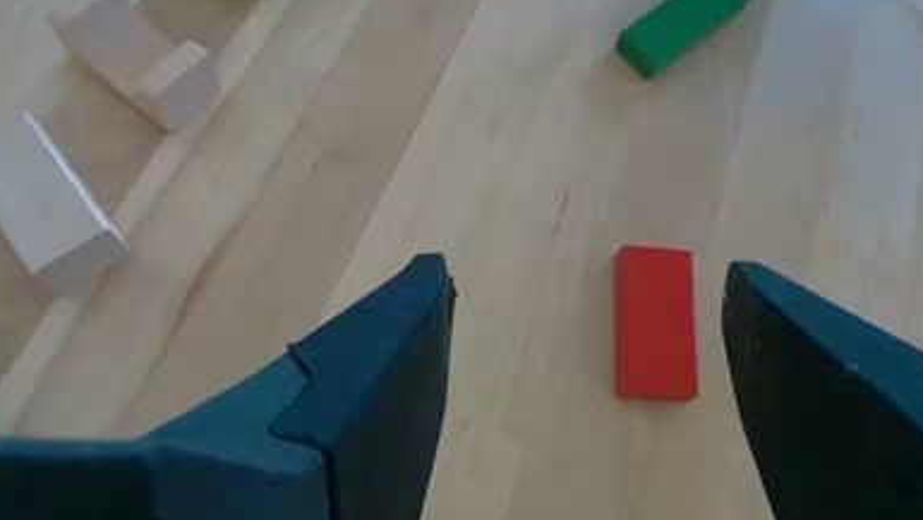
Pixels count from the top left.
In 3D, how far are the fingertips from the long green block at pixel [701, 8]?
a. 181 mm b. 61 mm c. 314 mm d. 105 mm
c.

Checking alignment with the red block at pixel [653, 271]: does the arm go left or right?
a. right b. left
a.

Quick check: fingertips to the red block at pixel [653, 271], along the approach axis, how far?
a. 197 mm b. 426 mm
a.

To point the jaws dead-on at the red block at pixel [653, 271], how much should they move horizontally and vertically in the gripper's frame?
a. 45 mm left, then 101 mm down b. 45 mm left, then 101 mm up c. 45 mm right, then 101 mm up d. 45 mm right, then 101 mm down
d.

